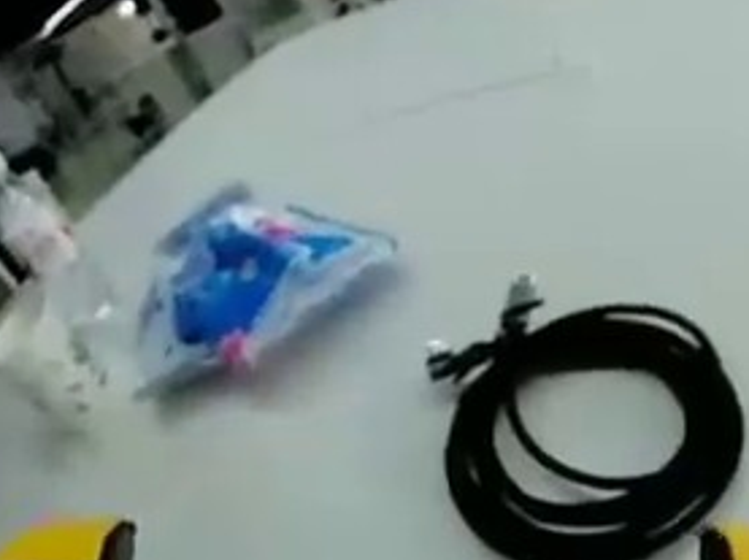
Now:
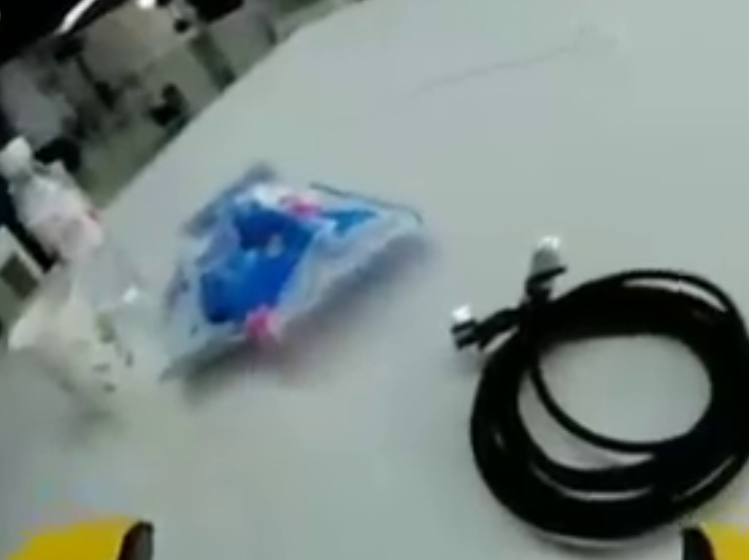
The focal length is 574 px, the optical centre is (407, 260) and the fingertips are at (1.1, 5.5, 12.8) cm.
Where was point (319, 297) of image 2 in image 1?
[294, 323]
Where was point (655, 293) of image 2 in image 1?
[631, 328]
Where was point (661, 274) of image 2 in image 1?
[637, 309]
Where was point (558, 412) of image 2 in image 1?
[533, 446]
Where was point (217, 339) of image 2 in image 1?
[191, 362]
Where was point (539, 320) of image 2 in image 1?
[515, 353]
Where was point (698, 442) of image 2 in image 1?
[672, 479]
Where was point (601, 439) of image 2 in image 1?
[577, 474]
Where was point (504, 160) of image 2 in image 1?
[480, 186]
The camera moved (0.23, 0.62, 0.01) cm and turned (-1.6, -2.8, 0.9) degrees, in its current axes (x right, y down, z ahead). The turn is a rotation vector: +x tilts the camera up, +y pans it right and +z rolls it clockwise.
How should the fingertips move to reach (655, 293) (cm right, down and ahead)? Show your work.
Same point in image 1: (631, 328)
Lens distortion: too large to triangulate
Depth ~ 20.8 cm
Right of the camera ~ 9.6 cm
Down from the camera ~ 1.3 cm
From the fingertips = (right, down, depth) - fingertips = (9.6, 1.3, 20.8) - (1.1, 5.5, 12.8) = (8.5, -4.2, 8.0) cm
Between the fingers? no
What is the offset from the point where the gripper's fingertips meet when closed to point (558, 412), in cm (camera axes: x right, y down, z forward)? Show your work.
Same point in image 1: (533, 446)
Lens distortion: too large to triangulate
Depth ~ 19.1 cm
Right of the camera ~ 5.3 cm
Down from the camera ~ 5.3 cm
From the fingertips = (right, down, depth) - fingertips = (5.3, 5.3, 19.1) - (1.1, 5.5, 12.8) = (4.2, -0.2, 6.3) cm
Between the fingers? no
